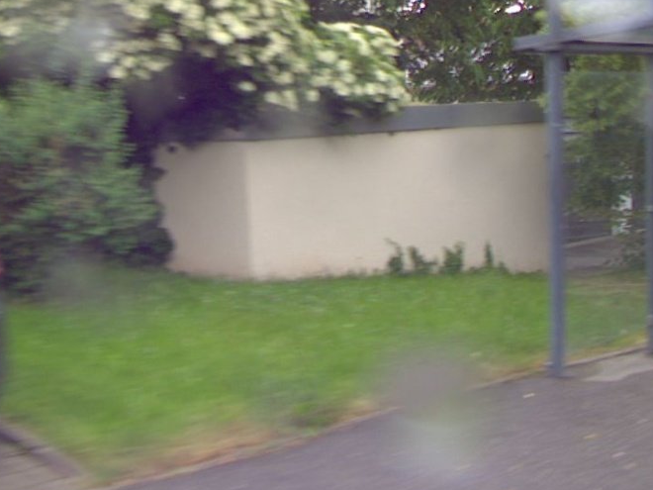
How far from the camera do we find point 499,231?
1329 centimetres

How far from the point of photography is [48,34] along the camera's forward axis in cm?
902

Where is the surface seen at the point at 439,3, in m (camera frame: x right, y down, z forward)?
(2.57, -5.38, 23.01)

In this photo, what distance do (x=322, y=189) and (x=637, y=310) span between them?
3.41 meters

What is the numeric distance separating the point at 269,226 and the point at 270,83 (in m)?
1.50

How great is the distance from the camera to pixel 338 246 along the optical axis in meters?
11.2

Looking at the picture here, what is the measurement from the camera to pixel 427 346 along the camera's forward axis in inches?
279

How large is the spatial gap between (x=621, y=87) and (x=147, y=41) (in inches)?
220

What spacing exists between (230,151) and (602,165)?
5.10 m

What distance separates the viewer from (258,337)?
21.9 ft

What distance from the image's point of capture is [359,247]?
1148cm

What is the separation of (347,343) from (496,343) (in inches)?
47.1

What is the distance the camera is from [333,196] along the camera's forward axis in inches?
437

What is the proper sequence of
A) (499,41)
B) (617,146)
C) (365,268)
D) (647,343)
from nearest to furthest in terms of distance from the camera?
1. (647,343)
2. (365,268)
3. (617,146)
4. (499,41)

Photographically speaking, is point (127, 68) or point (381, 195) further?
point (381, 195)

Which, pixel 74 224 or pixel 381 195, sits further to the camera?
pixel 381 195

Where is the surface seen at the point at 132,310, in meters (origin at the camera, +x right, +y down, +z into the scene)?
(-1.48, 0.48, 7.36)

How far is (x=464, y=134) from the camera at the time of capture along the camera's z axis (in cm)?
1272

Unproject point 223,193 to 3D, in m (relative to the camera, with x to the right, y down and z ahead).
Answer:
(-1.14, -0.54, 10.65)

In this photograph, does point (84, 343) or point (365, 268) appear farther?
point (365, 268)

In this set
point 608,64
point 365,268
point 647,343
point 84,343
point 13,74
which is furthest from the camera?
point 608,64

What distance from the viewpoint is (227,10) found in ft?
29.9

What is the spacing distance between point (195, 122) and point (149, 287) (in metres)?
3.02
